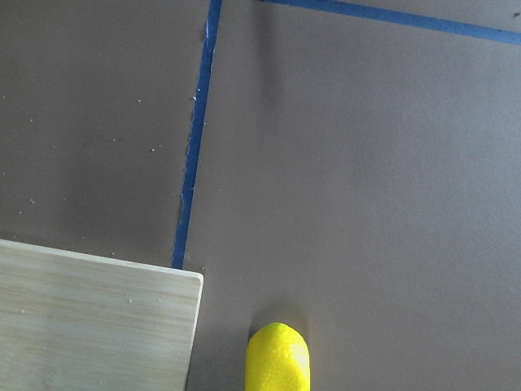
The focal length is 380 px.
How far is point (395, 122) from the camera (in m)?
0.329
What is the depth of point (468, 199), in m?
0.333
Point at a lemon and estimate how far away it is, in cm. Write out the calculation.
Location: (278, 354)
Edge pixels: (247, 356), (308, 356)
Size in the image = 308 − 247 = 61 px
Real size ≈ 4.9 cm
Distance = focal length × real size ÷ size in the image = 380 × 4.9 ÷ 61 = 30.5 cm
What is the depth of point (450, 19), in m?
0.328
